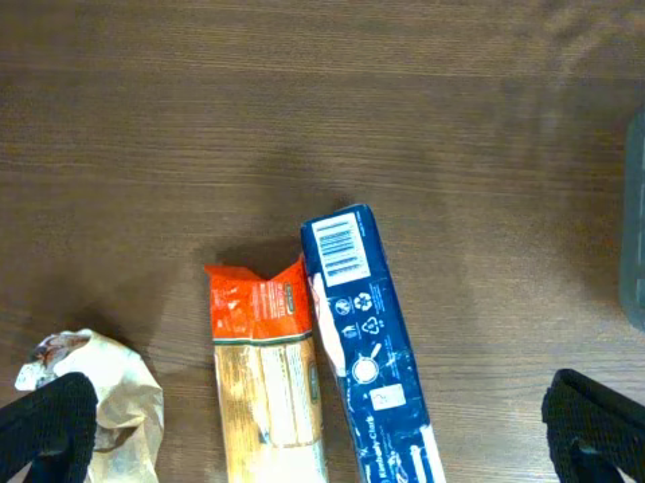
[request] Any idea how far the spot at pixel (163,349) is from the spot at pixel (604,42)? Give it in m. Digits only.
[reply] 0.470
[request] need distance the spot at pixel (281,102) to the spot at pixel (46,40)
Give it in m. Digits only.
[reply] 0.237
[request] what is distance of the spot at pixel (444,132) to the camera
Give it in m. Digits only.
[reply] 0.378
